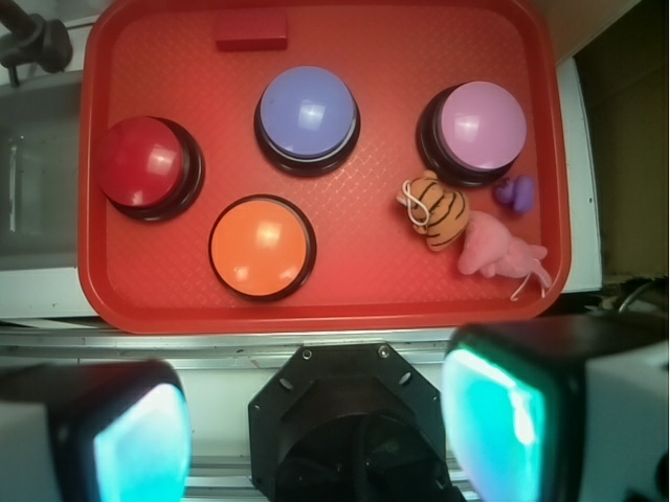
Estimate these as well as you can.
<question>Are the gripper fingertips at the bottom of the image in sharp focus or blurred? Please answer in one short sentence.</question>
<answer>The gripper fingertips are blurred.</answer>
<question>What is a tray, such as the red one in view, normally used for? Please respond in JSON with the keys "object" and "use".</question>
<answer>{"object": "tray", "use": "holding and carrying items"}</answer>
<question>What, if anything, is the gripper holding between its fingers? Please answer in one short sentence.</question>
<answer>The gripper is not holding anything.</answer>
<question>If I drew a straight line from the red button at (148,166) to the orange button at (260,248), how long would it be (centimeters)? Answer in a sentence.</question>
<answer>Between the red button at (148,166) and the orange button at (260,248), the distance is 10.7 centimeters.</answer>
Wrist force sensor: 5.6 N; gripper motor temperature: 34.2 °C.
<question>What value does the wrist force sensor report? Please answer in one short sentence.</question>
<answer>The wrist force sensor reports 5.6 N.</answer>
